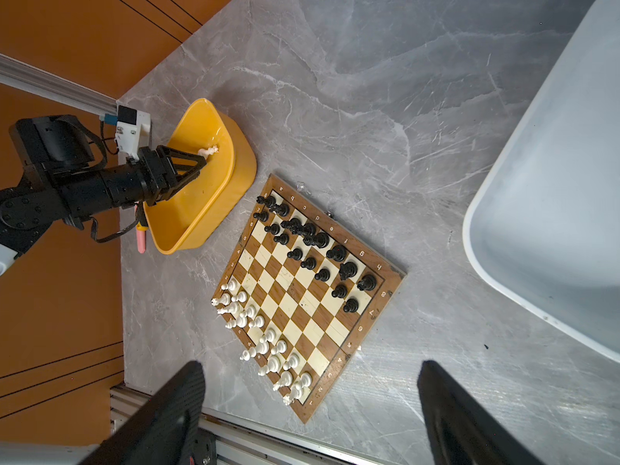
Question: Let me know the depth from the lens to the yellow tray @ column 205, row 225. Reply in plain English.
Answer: It's roughly 44.5 centimeters from the lens.

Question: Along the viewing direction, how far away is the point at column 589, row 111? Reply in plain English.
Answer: Maybe 22.8 centimeters.

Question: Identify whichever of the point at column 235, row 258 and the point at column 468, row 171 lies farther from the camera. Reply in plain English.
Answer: It would be the point at column 235, row 258.

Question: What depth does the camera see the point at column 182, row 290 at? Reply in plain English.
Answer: Depth: 54.1 centimeters.

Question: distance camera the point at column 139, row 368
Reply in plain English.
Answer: 62.4 centimeters, roughly.

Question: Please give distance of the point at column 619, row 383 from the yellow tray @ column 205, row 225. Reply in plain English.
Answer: That's roughly 50.7 centimeters.

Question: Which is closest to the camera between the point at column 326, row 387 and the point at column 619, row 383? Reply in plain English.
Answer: The nearer one is the point at column 619, row 383.

